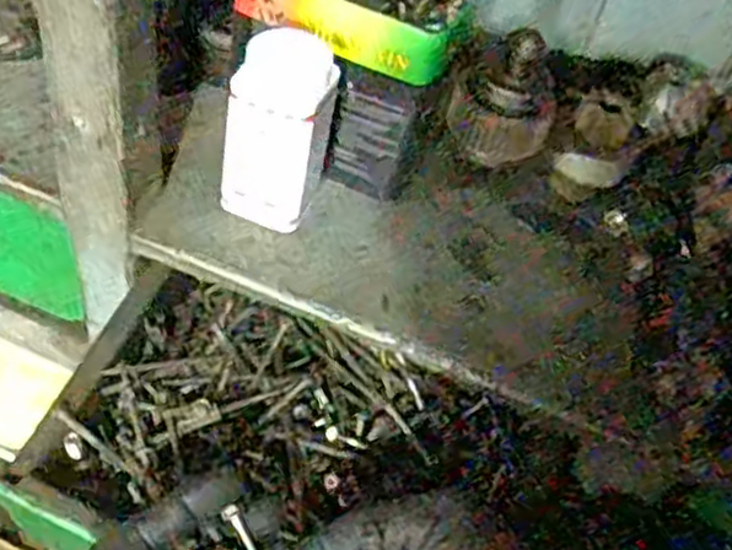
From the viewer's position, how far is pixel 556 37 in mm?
597

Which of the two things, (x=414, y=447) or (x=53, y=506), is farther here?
(x=414, y=447)

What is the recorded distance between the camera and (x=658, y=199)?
514 mm

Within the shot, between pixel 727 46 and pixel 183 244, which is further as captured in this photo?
pixel 727 46

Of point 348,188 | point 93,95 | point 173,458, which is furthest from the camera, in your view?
point 348,188

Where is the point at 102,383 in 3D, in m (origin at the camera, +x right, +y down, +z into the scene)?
(-0.147, 0.061, 0.472)

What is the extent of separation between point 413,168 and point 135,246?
16.9cm

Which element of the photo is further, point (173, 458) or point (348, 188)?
point (348, 188)

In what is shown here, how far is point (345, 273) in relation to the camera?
0.491 metres

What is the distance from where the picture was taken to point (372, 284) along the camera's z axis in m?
0.489

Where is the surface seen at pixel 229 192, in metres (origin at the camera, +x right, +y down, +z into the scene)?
(-0.079, -0.048, 0.493)

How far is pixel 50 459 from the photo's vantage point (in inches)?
17.81

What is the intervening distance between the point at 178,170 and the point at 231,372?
128 millimetres

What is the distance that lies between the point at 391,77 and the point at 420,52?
0.021 meters

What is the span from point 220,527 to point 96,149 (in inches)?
7.98

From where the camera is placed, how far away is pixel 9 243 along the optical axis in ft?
1.801

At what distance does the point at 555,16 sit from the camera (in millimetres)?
589

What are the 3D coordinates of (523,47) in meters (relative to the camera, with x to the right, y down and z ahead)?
(0.091, -0.132, 0.507)

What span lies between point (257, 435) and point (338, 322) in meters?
0.076

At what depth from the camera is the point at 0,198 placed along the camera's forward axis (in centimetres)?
51.3

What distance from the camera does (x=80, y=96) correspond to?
407mm

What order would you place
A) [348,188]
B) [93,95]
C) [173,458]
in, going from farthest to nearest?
[348,188] > [173,458] > [93,95]

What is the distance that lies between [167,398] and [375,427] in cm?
11.9
